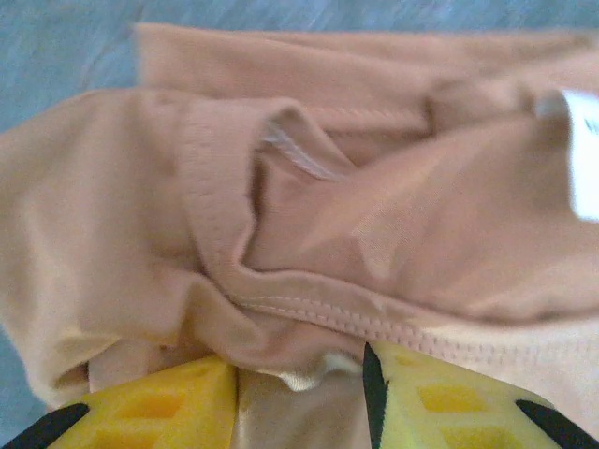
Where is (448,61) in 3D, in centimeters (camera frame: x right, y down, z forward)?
(4.0, -4.3, 9.6)

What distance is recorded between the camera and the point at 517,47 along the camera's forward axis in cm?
9.9

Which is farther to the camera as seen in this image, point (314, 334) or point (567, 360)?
point (567, 360)

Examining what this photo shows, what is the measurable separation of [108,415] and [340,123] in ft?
0.26

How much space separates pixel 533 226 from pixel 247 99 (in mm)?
87

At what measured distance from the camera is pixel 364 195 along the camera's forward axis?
9.1cm

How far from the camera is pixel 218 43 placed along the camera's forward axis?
87 mm

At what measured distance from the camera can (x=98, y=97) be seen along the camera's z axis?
0.277 feet

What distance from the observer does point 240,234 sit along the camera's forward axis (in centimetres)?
8.5

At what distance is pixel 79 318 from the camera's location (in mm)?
82

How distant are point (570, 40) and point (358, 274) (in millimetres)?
89

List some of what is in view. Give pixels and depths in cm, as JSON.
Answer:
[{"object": "white label", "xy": [582, 154], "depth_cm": 10.2}]

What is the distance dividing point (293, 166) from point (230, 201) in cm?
1.8

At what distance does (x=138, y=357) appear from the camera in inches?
3.51

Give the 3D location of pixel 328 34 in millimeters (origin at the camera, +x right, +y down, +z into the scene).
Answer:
(8, -48, 92)

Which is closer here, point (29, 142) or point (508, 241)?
point (29, 142)

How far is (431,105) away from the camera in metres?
0.10
